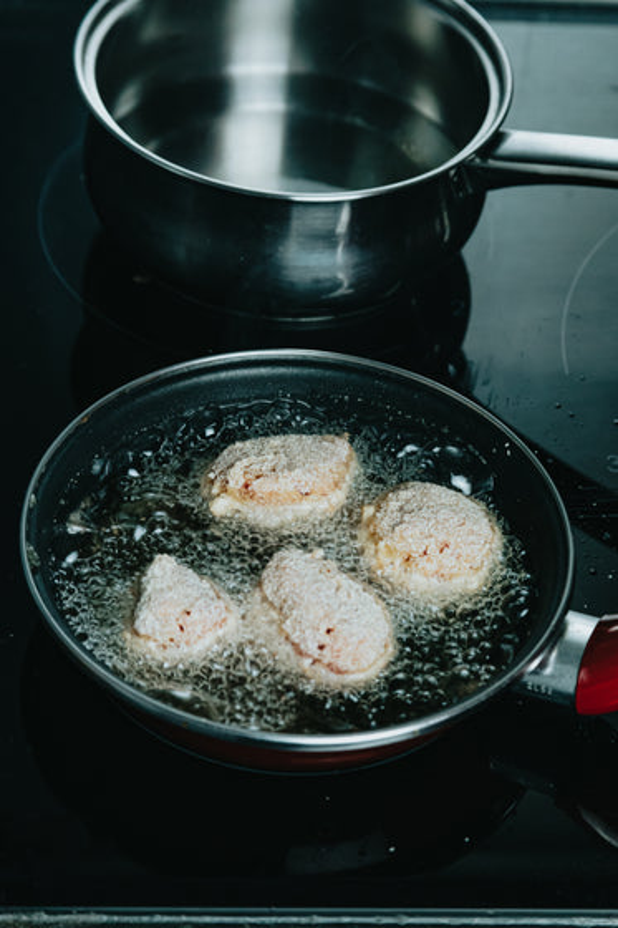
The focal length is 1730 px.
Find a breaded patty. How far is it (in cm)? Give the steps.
Position in the image: (280, 478)
Opposite edges: (202, 489), (355, 468)
Size in pixels = sqrt((355 - 202)^2 + (489 - 468)^2) = 154 px
True size: about 7.3 cm
Distance from the camera = focal length * true size / size in pixels = 1730 * 7.3 / 154 = 82.0 cm
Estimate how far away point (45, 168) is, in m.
1.098
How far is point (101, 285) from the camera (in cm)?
101.6
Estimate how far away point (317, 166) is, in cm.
107.9
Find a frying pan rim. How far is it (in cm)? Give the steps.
Position in the image: (289, 736)
Opposite edges: (20, 527), (562, 612)
Size in pixels = sqrt((562 - 20)^2 + (612 - 527)^2) = 549 px
True size: about 22.5 cm
Distance from the camera = focal length * true size / size in pixels = 1730 * 22.5 / 549 = 70.9 cm
